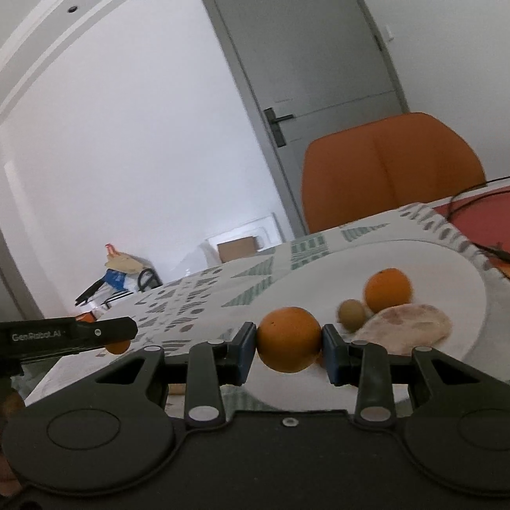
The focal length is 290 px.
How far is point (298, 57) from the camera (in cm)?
137.3
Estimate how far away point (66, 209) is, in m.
1.774
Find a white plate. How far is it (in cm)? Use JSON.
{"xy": [446, 282], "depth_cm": 21.5}
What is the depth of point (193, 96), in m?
1.483
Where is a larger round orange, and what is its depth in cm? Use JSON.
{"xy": [289, 333], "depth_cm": 12.4}
